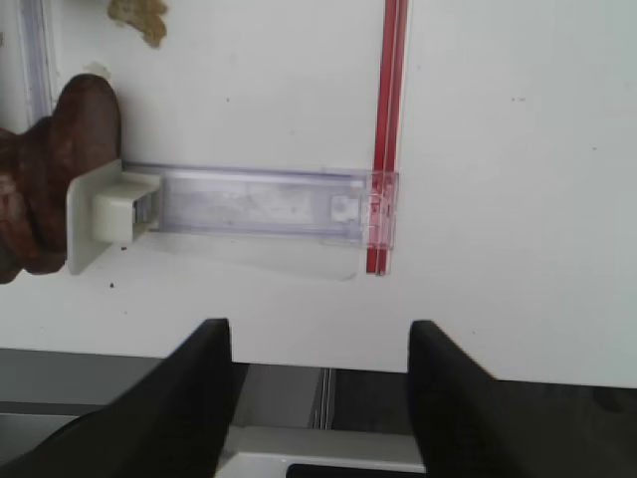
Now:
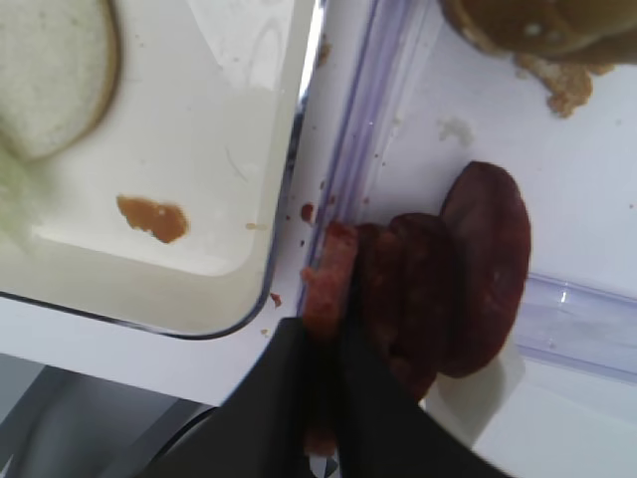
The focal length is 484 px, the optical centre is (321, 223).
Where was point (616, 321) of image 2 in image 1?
[264, 190]
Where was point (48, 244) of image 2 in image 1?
out of view
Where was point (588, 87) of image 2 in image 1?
[162, 24]
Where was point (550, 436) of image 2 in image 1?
[271, 306]
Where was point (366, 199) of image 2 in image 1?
hidden
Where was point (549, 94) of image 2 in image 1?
[142, 33]
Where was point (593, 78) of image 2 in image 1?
[162, 18]
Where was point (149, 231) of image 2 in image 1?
out of view
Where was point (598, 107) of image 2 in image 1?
[175, 36]
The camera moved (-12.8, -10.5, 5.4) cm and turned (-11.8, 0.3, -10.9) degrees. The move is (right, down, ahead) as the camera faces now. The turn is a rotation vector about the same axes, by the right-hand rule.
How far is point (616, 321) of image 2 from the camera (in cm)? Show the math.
In image 1: (264, 190)
Lens distortion: small
With the camera's turn undone = (264, 190) rotated by (11.8, -0.3, 10.9) degrees = (276, 76)
Parallax in x = 276 − 616 = -340 px
Pixels from centre = 276 − 321 = -45 px
Depth = (focal length × move right − pixels from centre × move ahead) / parallax = (484 × (-12.8) − (-45) × 5.4) / (-340) = (-6195.2 − (-243)) / (-340) = -5952.2 / (-340) = 17.5 cm
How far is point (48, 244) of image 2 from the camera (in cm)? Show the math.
In image 1: out of view, so can't triangulate
Depth by eye ≈ 18.4 cm
